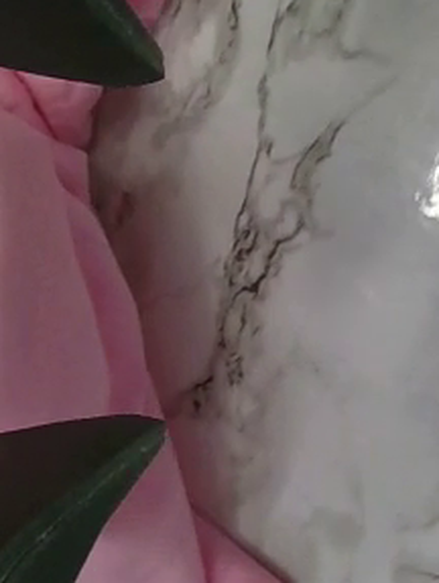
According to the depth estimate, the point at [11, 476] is 4.2 inches from the camera.
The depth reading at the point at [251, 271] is 8.4 inches.
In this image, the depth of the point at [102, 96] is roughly 9.2 inches.
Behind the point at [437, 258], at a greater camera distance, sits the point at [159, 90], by 1.7 inches.
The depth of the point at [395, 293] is 7.3 inches.
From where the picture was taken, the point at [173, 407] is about 9.8 inches away.
